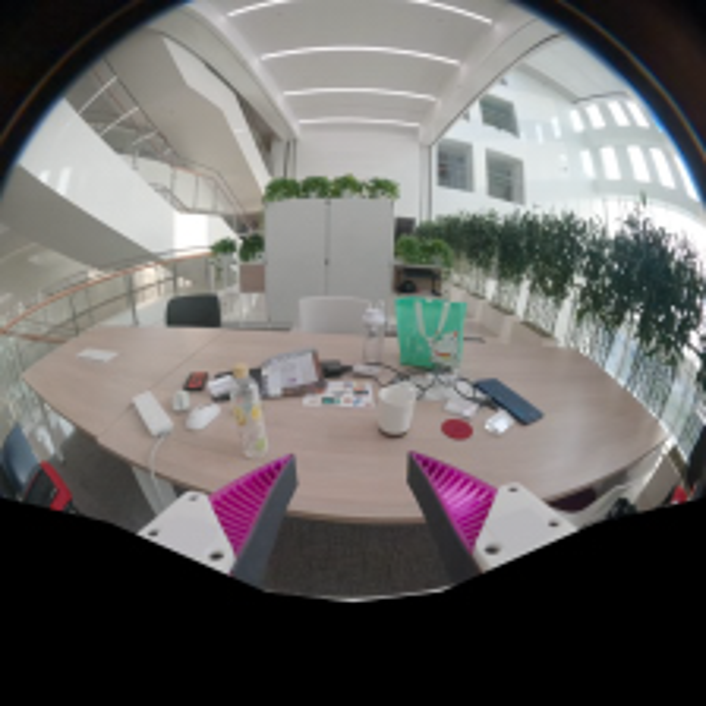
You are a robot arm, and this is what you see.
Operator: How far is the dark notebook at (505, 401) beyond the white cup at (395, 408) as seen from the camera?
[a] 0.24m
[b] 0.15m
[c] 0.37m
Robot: b
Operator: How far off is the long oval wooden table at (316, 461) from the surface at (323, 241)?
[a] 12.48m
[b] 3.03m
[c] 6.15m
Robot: b
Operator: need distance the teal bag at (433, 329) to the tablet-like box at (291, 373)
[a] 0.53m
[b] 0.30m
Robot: a
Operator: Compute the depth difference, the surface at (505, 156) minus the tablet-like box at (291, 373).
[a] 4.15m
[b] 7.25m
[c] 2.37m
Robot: a
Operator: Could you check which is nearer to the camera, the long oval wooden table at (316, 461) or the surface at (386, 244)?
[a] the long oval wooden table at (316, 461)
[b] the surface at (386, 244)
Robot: a
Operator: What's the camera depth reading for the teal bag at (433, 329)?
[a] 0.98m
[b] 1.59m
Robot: a
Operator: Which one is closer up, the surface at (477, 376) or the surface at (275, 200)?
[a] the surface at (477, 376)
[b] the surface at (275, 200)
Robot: a
